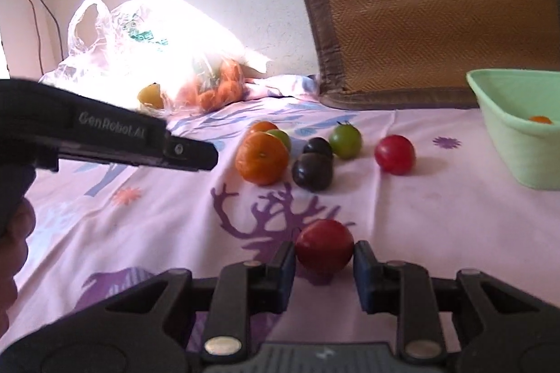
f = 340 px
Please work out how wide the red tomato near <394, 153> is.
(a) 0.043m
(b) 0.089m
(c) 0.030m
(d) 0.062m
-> c
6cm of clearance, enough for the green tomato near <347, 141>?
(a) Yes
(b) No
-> a
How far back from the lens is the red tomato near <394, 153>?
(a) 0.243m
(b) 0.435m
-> a
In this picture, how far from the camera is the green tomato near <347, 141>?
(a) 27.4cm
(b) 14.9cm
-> a
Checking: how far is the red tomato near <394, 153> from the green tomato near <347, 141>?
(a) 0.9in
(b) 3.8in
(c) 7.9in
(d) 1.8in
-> d
